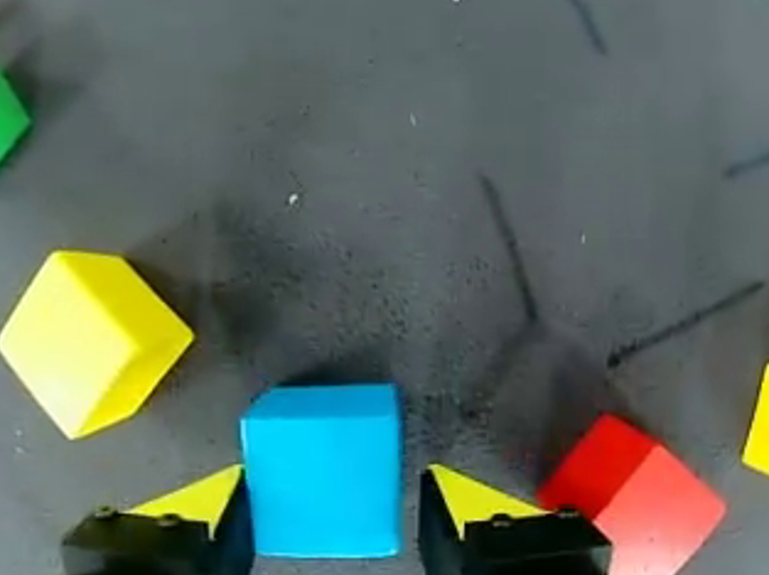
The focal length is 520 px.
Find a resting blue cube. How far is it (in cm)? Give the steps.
Location: (320, 443)
Edges: (246, 471), (399, 471)
Apparent size = 399 − 246 = 153 px
Real size ≈ 2.8 cm
Depth = focal length × real size ÷ apparent size = 520 × 2.8 ÷ 153 = 9.5 cm
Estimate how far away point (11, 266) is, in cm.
13.2
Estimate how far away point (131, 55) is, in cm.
12.9
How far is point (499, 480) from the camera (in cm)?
11.8
